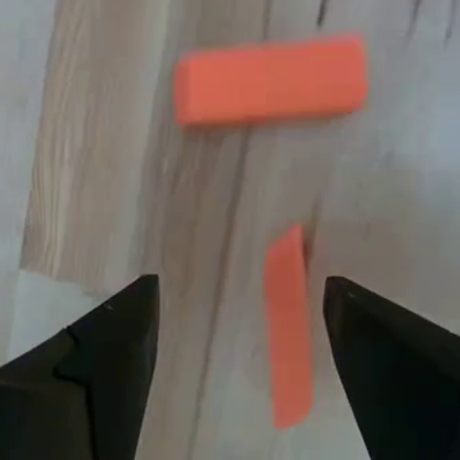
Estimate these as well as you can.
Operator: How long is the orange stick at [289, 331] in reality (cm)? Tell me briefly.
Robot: At full length, the orange stick at [289, 331] measures close to 6.2 cm.
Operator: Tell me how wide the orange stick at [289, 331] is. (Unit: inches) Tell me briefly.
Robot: The orange stick at [289, 331] measures 0.5 in across.
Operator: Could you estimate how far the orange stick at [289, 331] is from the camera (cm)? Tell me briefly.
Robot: Along the camera's viewing axis, the orange stick at [289, 331] is 14.2 cm out.
